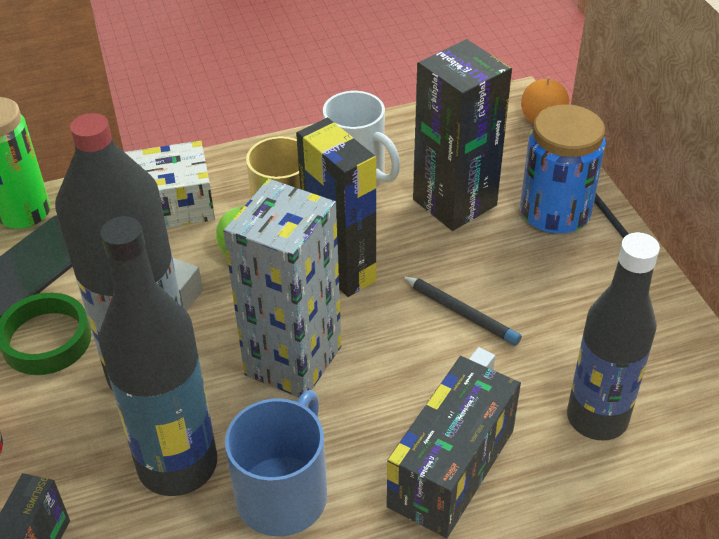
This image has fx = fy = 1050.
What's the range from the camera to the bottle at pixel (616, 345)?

roughly 90.4 cm

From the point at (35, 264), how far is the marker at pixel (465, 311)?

roughly 47.6 cm

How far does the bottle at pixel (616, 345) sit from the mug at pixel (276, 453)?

roughly 32.5 cm

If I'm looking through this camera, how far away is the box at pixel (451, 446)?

roughly 90.8 cm

